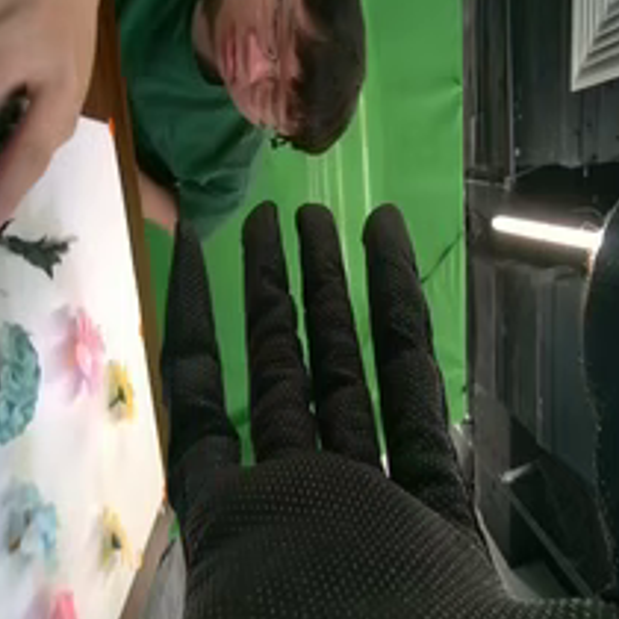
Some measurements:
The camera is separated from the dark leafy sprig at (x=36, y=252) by 28 centimetres.
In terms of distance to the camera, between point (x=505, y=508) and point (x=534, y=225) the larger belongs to point (x=505, y=508).
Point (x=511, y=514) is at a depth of 263 centimetres.
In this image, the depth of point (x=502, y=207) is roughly 249 centimetres.
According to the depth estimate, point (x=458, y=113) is 143 centimetres from the camera.
